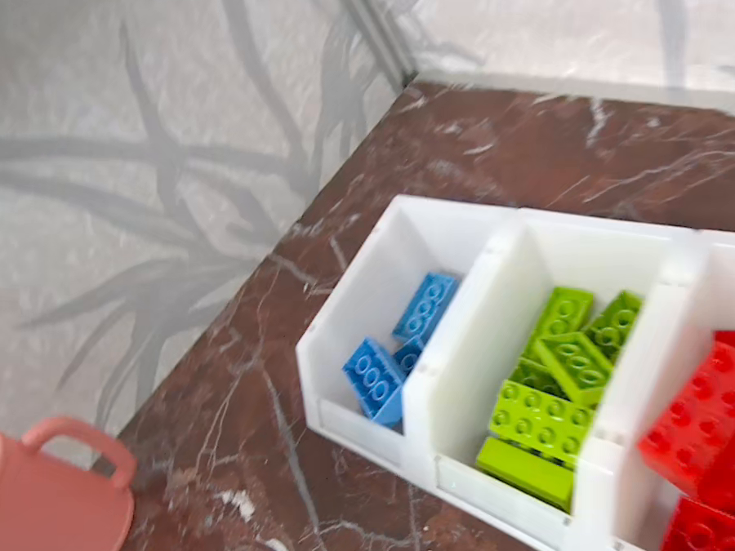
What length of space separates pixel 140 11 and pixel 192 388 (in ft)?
1.165

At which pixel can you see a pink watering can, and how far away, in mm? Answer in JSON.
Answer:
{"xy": [31, 509], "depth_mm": 480}

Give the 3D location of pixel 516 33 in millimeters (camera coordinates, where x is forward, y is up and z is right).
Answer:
(606, 240, 164)

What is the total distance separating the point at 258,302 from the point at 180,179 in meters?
0.165

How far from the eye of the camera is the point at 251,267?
2.493 ft

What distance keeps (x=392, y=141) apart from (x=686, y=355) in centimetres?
47.4

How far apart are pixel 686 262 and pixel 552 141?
272 mm

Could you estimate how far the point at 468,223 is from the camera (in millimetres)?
404

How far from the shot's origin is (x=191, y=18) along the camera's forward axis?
66.7 centimetres

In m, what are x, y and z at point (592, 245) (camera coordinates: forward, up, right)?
(0.332, 0.018, 0.142)

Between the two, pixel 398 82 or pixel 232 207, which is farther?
pixel 398 82

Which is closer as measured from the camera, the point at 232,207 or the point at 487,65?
the point at 487,65

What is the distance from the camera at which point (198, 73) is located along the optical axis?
2.232ft

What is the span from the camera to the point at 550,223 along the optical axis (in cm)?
34.6

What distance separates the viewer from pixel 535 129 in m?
0.545

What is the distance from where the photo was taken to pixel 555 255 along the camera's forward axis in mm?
366

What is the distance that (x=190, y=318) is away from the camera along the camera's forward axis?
732mm

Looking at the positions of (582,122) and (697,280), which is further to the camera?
(582,122)
